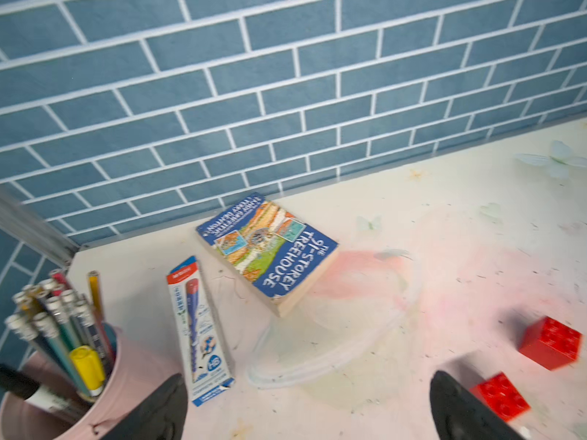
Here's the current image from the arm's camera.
Pushing the book seen at (x=269, y=247) to the pink pen cup seen at (x=40, y=414) moves it, in depth from the camera, closer
For the pencil box seen at (x=200, y=334) to get to the pink pen cup seen at (x=40, y=414), it must be dragged across the image to the left.
The correct sideways move for the gripper to avoid the book seen at (x=269, y=247) is to the right.
